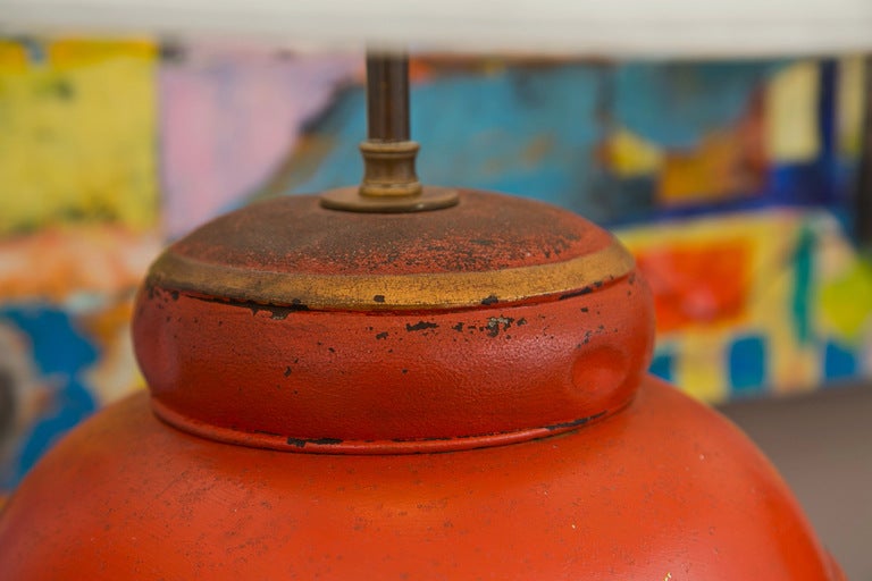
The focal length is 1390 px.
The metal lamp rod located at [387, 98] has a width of 1.3 cm.
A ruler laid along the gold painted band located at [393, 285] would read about 14.0 cm.
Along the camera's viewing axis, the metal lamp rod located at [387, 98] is 44.3 cm out.
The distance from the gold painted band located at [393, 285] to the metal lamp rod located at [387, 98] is 7.4 cm.
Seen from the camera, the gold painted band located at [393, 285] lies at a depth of 39.9 cm.
